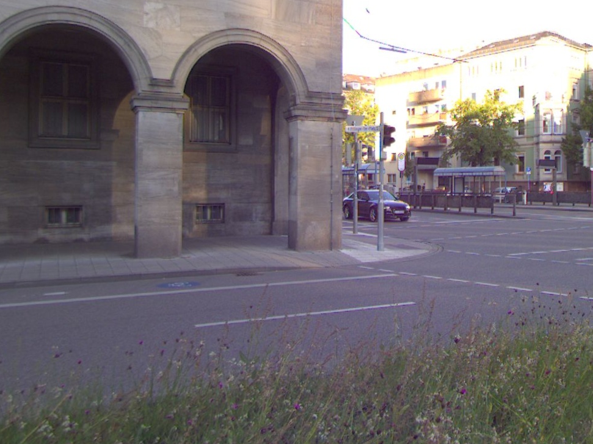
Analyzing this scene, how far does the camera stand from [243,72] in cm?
1780

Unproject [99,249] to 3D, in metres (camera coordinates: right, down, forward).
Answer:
(-4.27, 0.55, 14.47)

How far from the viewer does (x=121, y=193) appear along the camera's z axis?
17.0 metres

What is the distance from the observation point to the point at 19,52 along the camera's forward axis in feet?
52.3

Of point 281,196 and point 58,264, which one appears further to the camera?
point 281,196

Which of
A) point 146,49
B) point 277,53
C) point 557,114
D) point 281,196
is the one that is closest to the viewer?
point 146,49

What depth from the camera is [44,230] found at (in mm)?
16408

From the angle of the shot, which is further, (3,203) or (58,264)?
(3,203)

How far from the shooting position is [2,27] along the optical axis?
12.6m

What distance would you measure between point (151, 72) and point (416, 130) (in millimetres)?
64224

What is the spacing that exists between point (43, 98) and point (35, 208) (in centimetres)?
269

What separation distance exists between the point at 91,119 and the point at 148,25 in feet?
13.0

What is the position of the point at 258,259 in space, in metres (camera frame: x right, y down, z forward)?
(-0.75, 0.75, 13.18)

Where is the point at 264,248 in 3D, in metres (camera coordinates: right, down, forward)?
(-0.71, 0.59, 14.65)

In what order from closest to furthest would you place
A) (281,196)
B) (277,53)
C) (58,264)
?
(58,264)
(277,53)
(281,196)

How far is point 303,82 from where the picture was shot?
1485 centimetres

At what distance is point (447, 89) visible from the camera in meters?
69.9

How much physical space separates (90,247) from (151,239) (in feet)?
5.88

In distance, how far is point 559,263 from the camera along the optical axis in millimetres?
11742

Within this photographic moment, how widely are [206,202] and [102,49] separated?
478 cm

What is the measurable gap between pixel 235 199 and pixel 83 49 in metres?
5.43

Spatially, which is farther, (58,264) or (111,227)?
(111,227)

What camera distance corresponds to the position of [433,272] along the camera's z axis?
35.6 ft
